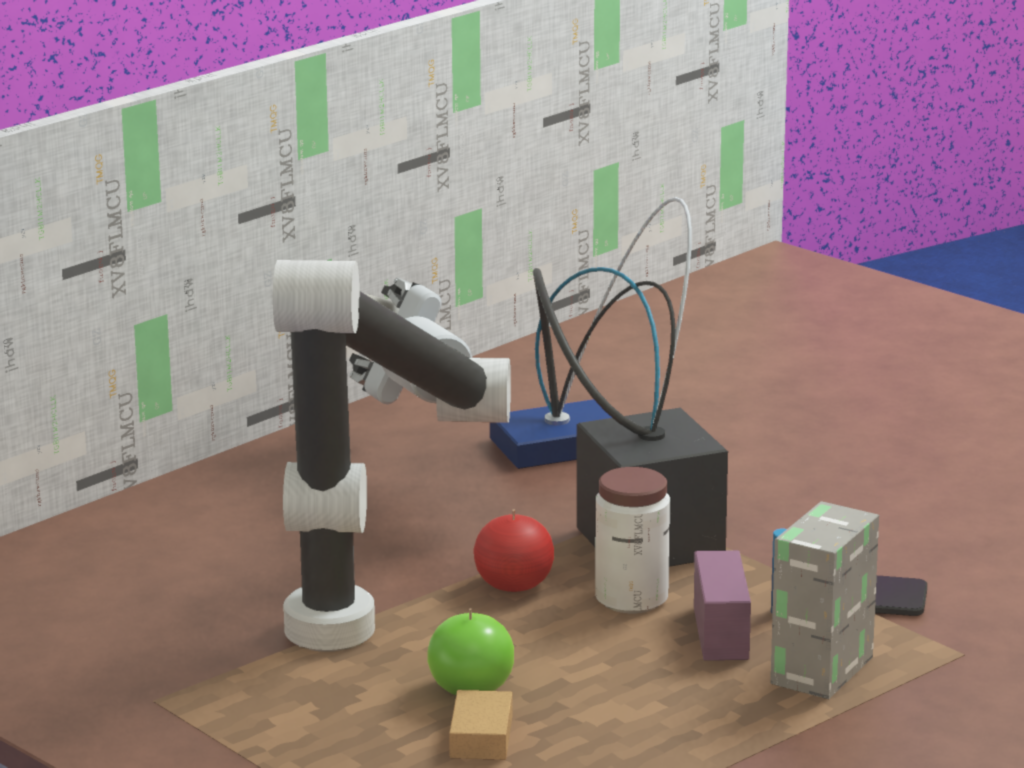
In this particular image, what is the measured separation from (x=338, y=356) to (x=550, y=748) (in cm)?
40.4

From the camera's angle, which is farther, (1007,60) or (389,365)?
(1007,60)

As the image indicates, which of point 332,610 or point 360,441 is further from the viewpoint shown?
point 360,441

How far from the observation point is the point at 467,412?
2.995 meters

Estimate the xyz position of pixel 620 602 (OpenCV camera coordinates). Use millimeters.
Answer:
(105, 211, 2867)

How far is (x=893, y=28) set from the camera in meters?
6.093

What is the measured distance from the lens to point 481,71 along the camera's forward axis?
11.101 ft

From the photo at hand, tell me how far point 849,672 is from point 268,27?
9.227 feet

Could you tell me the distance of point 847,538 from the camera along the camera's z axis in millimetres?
2684

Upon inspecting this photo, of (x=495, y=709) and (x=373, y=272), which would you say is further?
(x=373, y=272)

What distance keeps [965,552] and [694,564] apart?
0.311 meters

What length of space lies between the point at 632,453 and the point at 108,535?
55.2 cm

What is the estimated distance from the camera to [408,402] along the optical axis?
3.371m

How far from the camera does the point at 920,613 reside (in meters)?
2.866

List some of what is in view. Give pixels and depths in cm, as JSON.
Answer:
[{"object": "box", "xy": [481, 725], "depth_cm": 261.8}, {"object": "block", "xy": [722, 605], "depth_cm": 276.2}]

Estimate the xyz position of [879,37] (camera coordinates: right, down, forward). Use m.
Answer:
(0.752, -0.709, 6.080)

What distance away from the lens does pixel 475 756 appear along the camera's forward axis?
8.576 feet

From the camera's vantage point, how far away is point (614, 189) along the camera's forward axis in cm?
360.8
